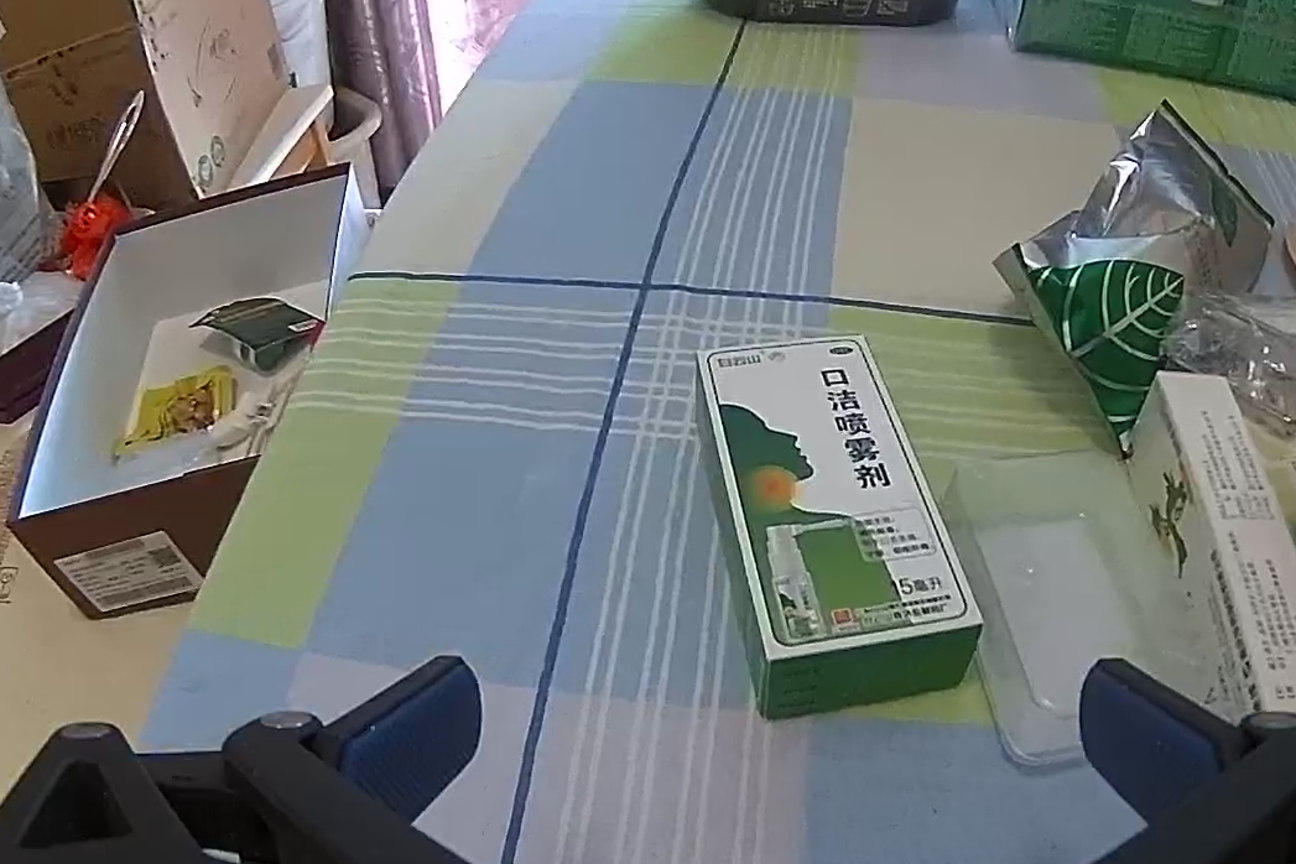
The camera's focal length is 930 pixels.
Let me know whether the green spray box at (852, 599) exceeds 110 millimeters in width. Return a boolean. False
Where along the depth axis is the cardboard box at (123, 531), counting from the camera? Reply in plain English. About 475 millimeters from the camera.
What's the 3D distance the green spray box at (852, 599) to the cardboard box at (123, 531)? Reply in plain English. It's about 501 millimeters.
